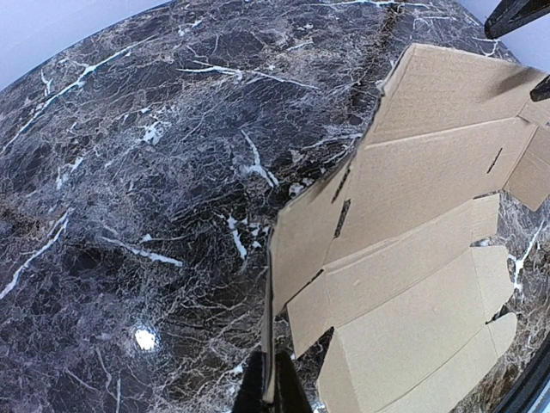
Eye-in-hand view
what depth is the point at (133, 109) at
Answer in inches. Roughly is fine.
12 inches

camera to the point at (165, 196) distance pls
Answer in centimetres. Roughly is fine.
27 centimetres

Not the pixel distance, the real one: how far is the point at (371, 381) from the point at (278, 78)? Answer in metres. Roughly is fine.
0.33 metres

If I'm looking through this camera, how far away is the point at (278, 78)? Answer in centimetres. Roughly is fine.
32 centimetres

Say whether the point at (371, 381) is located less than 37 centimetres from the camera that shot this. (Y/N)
Y

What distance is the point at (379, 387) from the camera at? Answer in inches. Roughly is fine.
8 inches

